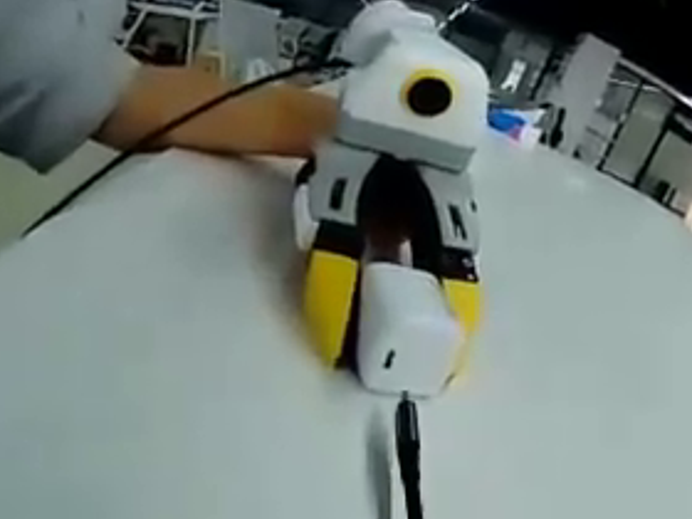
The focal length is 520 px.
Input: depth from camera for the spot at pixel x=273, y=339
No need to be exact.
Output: Around 21 cm.
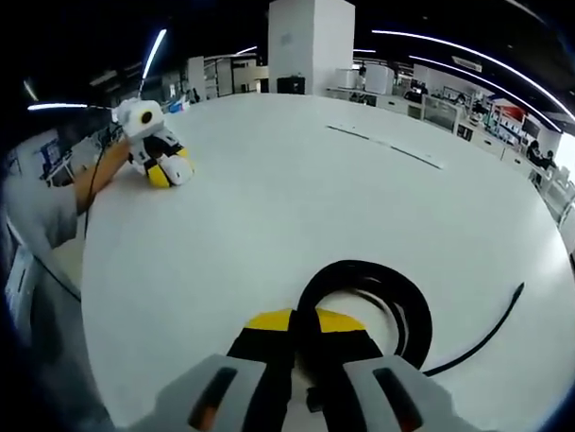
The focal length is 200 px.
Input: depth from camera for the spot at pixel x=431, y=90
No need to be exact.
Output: Around 386 cm.
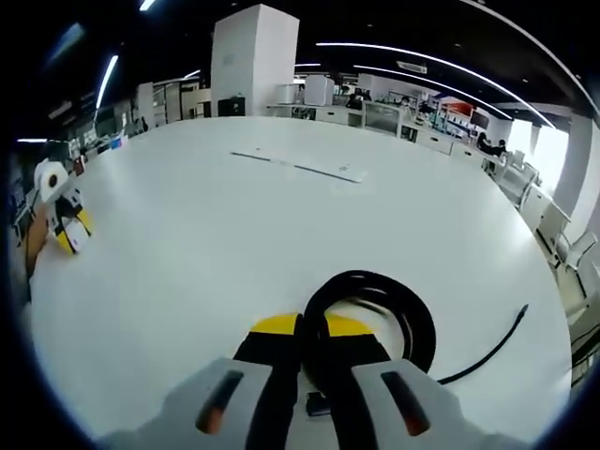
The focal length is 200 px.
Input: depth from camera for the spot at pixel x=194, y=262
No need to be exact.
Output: Around 16 cm.
